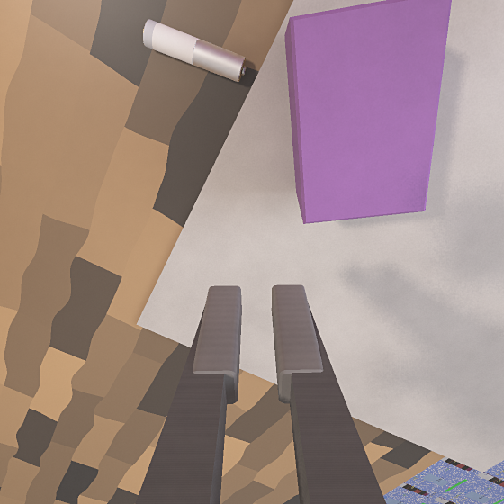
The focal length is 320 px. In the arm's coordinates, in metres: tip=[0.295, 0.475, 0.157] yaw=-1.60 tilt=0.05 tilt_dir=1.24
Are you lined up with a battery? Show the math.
Battery: pixel (193, 50)
Spot straight below the gripper: (263, 196)
Gap right in the picture ≈ -0.029 m
Gap up in the picture ≈ 0.067 m
Picture right, in the arm's axes = (cos(yaw), sin(yaw)) = (cos(-1.60), sin(-1.60)) = (-0.029, -1.000)
Picture up, in the arm's axes = (-sin(yaw), cos(yaw)) = (1.000, -0.029)
Move = gap right × picture right + gap up × picture up = -0.029 × (-0.029, -1.000) + 0.067 × (1.000, -0.029) = (0.068, 0.027) m
Target = tip + move = (0.295, 0.475) + (0.068, 0.027) = (0.363, 0.502) m
Distance to move = √(0.068² + 0.027²) = 0.073 m
Lined up (within 0.02 m)? 0.073 ≥ 0.02, so no
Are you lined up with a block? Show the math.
Block: pixel (364, 106)
Spot straight below the gripper: (263, 196)
Gap right in the picture ≈ 0.037 m
Gap up in the picture ≈ 0.047 m
Picture right, in the arm's axes = (cos(yaw), sin(yaw)) = (cos(-1.60), sin(-1.60)) = (-0.029, -1.000)
Picture up, in the arm's axes = (-sin(yaw), cos(yaw)) = (1.000, -0.029)
Move = gap right × picture right + gap up × picture up = 0.037 × (-0.029, -1.000) + 0.047 × (1.000, -0.029) = (0.046, -0.038) m
Target = tip + move = (0.295, 0.475) + (0.046, -0.038) = (0.341, 0.437) m
Distance to move = √(0.046² + (-0.038)²) = 0.060 m
Lined up (within 0.02 m)? 0.060 ≥ 0.02, so no
